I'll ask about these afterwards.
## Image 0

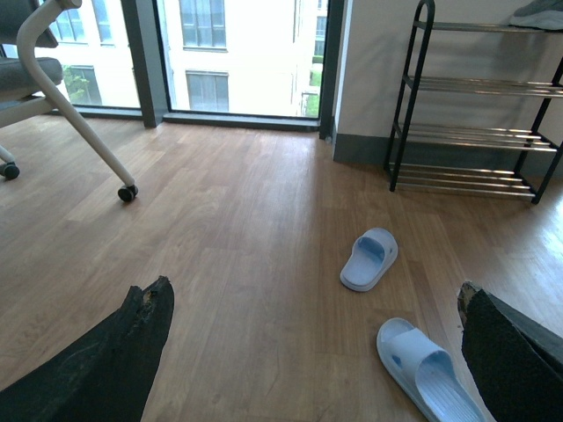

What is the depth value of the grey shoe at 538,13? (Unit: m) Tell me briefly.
Approximately 0.990m.

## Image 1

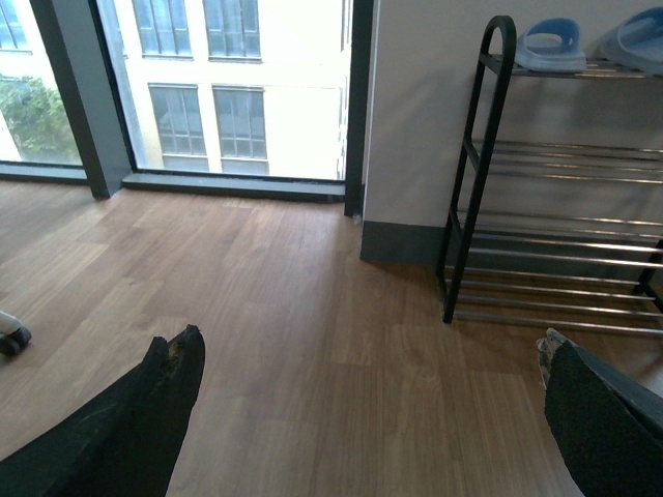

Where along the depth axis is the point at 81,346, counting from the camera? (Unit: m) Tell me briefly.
0.789m or so.

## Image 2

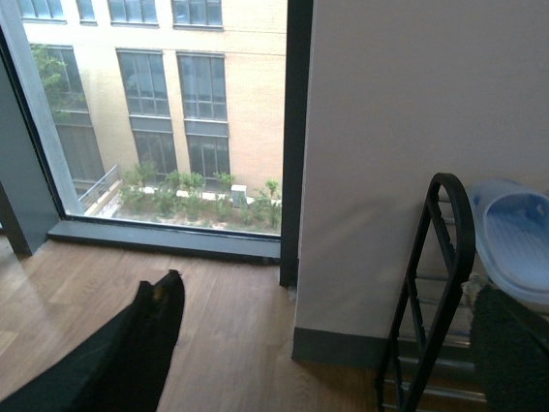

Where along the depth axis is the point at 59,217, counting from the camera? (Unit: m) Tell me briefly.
It's roughly 1.170m from the lens.

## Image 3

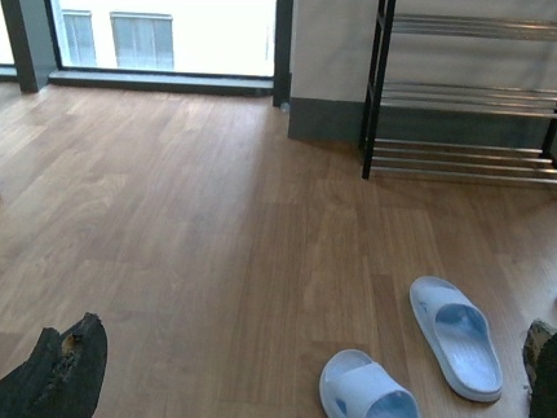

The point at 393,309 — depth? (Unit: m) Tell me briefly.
0.854m, roughly.

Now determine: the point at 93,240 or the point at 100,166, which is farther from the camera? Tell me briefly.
The point at 100,166, I'd say.

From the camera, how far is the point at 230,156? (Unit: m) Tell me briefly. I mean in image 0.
Its depth is about 1.452m.

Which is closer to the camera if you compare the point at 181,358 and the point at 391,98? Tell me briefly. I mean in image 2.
The nearer one is the point at 391,98.

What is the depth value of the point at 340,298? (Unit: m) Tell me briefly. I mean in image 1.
Approximately 0.931m.

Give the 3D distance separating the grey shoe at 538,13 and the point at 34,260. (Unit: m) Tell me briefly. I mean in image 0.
Roughly 1.522m.

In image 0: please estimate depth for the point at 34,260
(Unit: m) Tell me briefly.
Approximately 0.878m.

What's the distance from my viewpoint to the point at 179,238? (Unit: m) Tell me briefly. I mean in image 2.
Approximately 1.124m.

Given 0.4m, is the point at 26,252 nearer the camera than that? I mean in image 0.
No

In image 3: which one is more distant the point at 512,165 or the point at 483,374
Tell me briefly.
That's the point at 512,165.

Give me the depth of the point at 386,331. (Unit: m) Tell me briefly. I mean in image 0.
That's 0.683m.

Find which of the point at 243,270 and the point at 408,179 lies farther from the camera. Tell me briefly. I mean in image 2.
Probably the point at 243,270.

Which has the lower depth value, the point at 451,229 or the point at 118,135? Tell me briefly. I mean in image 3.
The point at 451,229, by the look of it.

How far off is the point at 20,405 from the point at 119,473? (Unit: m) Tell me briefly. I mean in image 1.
Close to 0.819m.

